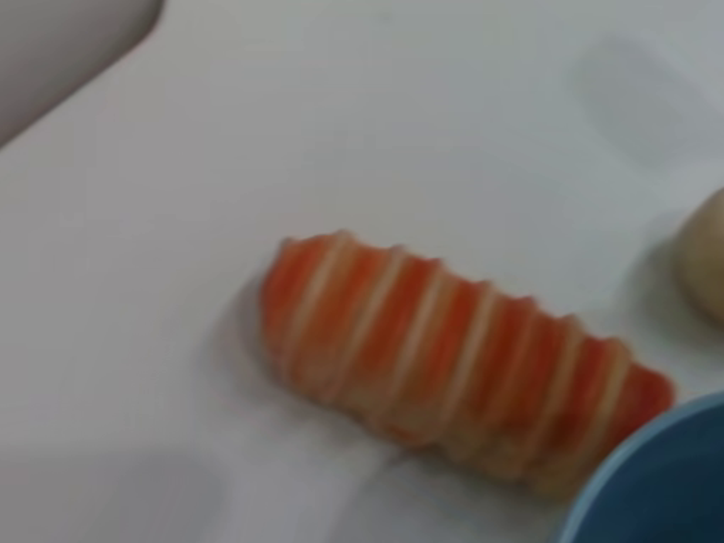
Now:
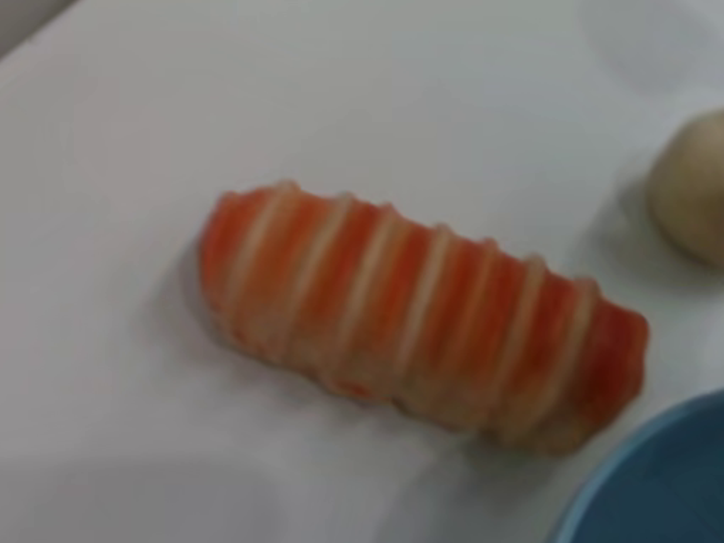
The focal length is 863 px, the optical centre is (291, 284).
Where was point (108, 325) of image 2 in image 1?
[168, 359]
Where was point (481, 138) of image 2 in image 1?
[520, 194]
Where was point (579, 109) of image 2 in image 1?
[612, 171]
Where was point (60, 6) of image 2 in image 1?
[121, 45]
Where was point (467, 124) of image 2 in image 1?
[506, 180]
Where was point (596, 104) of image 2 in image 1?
[629, 166]
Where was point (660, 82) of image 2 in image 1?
[689, 148]
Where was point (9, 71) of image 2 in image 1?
[76, 109]
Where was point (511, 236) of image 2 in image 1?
[546, 290]
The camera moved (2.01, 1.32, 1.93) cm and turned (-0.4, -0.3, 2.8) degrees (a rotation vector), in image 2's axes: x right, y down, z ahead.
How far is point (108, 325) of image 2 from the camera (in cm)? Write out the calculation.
Same point in image 1: (168, 359)
Lens distortion: small
With the camera's turn undone = (168, 359) rotated by (0.4, 0.3, -2.8) degrees = (176, 359)
Parallax in x = 176 − 108 = 68 px
Pixels from centre = 176 − 291 = -115 px
Depth = (focal length × move right − pixels from centre × move ahead) ÷ parallax = (863 × 2.01 − (-115) × 1.93) ÷ 68 = (1734.63 − (-221.95)) ÷ 68 = 1956.58 ÷ 68 = 28.8 cm
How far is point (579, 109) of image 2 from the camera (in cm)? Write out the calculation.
Same point in image 1: (612, 171)
Lens distortion: small
With the camera's turn undone = (612, 171) rotated by (0.4, 0.3, -2.8) degrees = (611, 149)
Parallax in y = 149 − 109 = 40 px
Pixels from centre = 149 − 284 = -135 px
Depth = (focal length × move down − pixels from centre × move ahead) ÷ parallax = (863 × 1.32 − (-135) × 1.93) ÷ 40 = (1139.16 − (-260.55)) ÷ 40 = 1399.71 ÷ 40 = 35.0 cm
